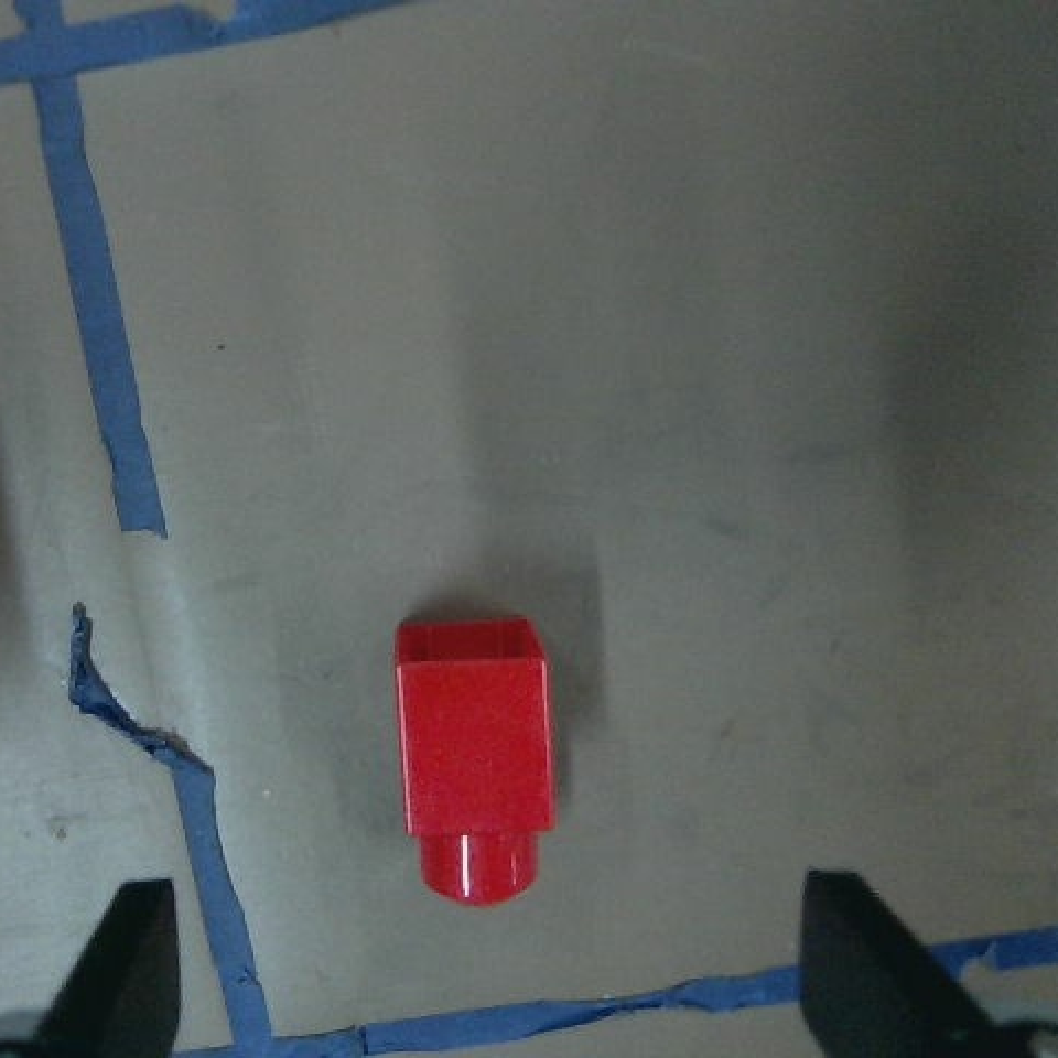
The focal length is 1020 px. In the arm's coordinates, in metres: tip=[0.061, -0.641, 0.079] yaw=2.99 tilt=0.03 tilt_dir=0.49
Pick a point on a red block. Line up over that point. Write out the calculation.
Red block: at (474, 693)
Where the gripper would land: (474, 787)
Error right in the image ~ 0.000 m
Error up in the image ~ 0.020 m
Image right, in the arm's axes = (cos(yaw), sin(yaw)) = (cos(2.99), sin(2.99)) = (-0.989, 0.151)
Image up, in the arm's axes = (-sin(yaw), cos(yaw)) = (-0.151, -0.989)
Move = error right * image right + error up * image up = 0.000 * (-0.989, 0.151) + 0.020 * (-0.151, -0.989) = (-0.003, -0.020) m
Target = tip + move = (0.061, -0.641) + (-0.003, -0.020) = (0.058, -0.661) m
Distance to move = sqrt((-0.003)**2 + (-0.020)**2) = 0.02022 m
Lined up before the move (within 0.02 m)? 0.02022 >= 0.02, so no
